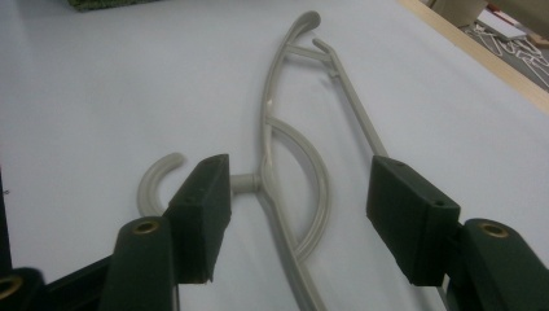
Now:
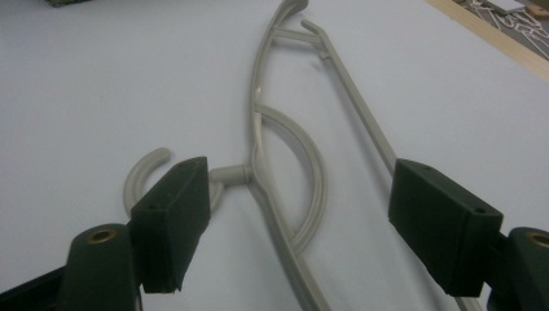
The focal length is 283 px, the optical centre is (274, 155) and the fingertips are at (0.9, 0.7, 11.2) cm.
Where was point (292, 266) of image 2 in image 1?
[295, 273]
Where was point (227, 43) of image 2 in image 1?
[241, 56]
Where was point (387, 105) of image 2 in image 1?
[391, 125]
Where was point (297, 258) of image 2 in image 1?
[300, 266]
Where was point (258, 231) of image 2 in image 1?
[264, 238]
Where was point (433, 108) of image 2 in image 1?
[433, 129]
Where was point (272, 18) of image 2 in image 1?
[286, 35]
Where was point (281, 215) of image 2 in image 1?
[286, 224]
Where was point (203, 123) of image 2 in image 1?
[216, 132]
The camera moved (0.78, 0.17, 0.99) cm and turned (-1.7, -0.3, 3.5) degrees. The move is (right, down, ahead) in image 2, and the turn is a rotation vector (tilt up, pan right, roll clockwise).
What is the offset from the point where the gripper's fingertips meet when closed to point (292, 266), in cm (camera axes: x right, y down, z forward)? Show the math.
Same point in image 1: (295, 273)
Lens distortion: small
Corrected for the turn = (295, 273) rotated by (1.7, 0.3, -3.5) degrees = (303, 262)
Parallax in x = 303 − 292 = 11 px
Pixels from centre = 303 − 274 = 29 px
Depth = (focal length × move right − pixels from centre × move ahead) ÷ parallax = (283 × 0.78 − 29 × 0.99) ÷ 11 = (220.74 − 28.71) ÷ 11 = 192.03 ÷ 11 = 17.5 cm
Right of the camera = (x − centre x) × depth ÷ focal length = (292 − 274) × 17.5 ÷ 283 = 1.1 cm
Down from the camera = (y − centre y) × depth ÷ focal length = (266 − 155) × 17.5 ÷ 283 = 6.9 cm
From the fingertips = (right, down, depth) − fingertips = (1.1, 6.9, 17.5) − (0.9, 0.7, 11.2) = (0.2, 6.2, 6.3) cm
Would closing now pinch that exact spot? no
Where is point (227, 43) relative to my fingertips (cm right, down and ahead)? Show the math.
Same point in image 1: (241, 56)
Lens distortion: small
Corrected for the turn = (241, 56) rotated by (1.7, 0.3, -3.5) degrees = (236, 49)
Parallax in x = 236 − 227 = 9 px, too small to triangulate
Estimated depth ≈ 28.0 cm
Right of the camera = (x − centre x) × depth ÷ focal length = (227 − 274) × 28.0 ÷ 283 = -4.7 cm
Down from the camera = (y − centre y) × depth ÷ focal length = (43 − 155) × 28.0 ÷ 283 = -11.1 cm
From the fingertips = (right, down, depth) − fingertips = (-4.7, -11.1, 28.0) − (0.9, 0.7, 11.2) = (-5.6, -11.8, 16.8) cm
Would closing now pinch that exact spot? no
